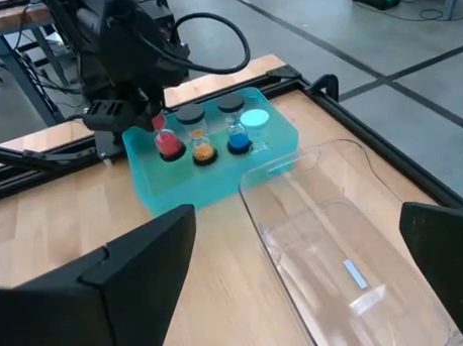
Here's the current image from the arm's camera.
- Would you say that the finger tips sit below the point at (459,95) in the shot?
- Yes.
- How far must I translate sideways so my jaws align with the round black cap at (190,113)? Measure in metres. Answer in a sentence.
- Laterally, the round black cap at (190,113) lies away from the gripper tips by 0.140 m to the left.
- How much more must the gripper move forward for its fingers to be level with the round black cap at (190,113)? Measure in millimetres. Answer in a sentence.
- In the gripper's forward direction, the gap from the tips to the round black cap at (190,113) measures 419 mm.
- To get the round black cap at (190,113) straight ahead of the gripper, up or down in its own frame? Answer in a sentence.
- In the gripper frame, the vertical direction toward the round black cap at (190,113) is down.
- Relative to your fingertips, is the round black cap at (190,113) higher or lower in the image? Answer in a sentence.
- In the image, the round black cap at (190,113) appears higher than the fingertips.
